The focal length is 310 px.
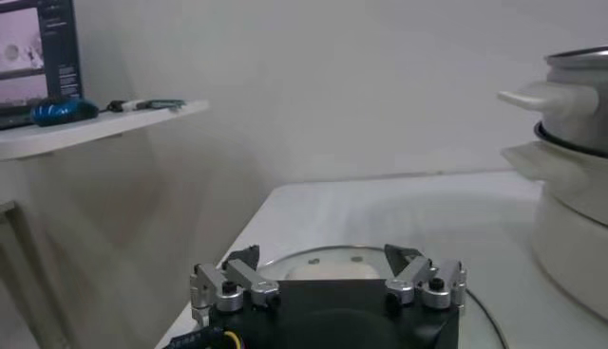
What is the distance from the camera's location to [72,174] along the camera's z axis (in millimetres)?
847

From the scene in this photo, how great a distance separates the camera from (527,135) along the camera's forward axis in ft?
1.949

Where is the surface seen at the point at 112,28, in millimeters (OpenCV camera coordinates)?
(-432, -340, 700)

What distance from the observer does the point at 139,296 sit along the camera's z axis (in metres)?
0.950

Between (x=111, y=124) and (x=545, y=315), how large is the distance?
19.35 inches

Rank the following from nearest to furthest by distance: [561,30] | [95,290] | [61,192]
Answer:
1. [561,30]
2. [61,192]
3. [95,290]

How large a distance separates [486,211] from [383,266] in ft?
0.732

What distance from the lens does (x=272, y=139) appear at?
707 millimetres

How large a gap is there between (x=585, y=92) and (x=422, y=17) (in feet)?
1.340

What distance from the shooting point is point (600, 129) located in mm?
231

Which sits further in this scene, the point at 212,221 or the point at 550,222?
the point at 212,221

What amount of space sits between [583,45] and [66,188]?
1.212m

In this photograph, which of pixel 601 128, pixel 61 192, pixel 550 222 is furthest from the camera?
pixel 61 192

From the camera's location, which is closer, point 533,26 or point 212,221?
point 533,26

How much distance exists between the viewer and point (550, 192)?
0.303 m

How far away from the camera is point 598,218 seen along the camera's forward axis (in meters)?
0.245

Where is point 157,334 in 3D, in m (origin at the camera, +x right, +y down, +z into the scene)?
(-0.469, 0.494, 0.992)

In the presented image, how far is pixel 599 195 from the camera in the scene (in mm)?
240

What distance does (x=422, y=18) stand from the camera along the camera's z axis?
0.569 m

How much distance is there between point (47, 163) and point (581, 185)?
1108mm

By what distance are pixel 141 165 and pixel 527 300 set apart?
0.816m

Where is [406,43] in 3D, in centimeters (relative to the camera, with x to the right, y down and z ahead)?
(19.2, -25.8, 58.8)

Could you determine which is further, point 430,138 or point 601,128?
point 430,138
